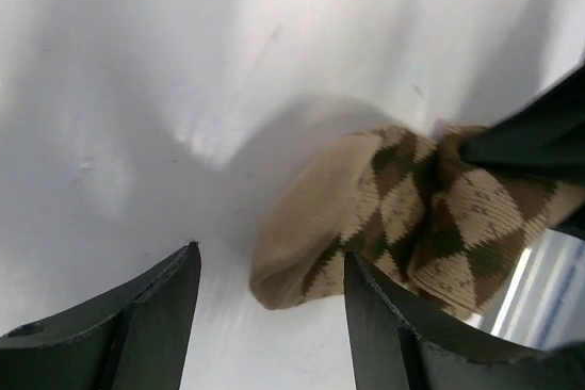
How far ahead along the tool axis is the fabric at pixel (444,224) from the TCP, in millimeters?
23 millimeters.

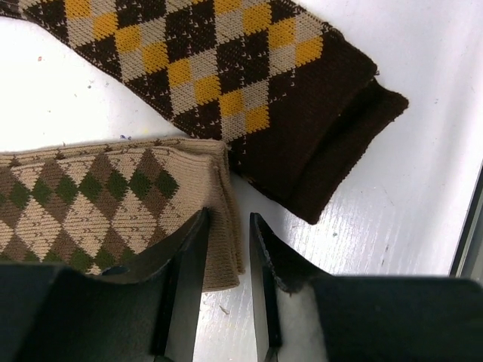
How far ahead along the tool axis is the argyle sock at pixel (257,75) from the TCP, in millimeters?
45 millimeters.

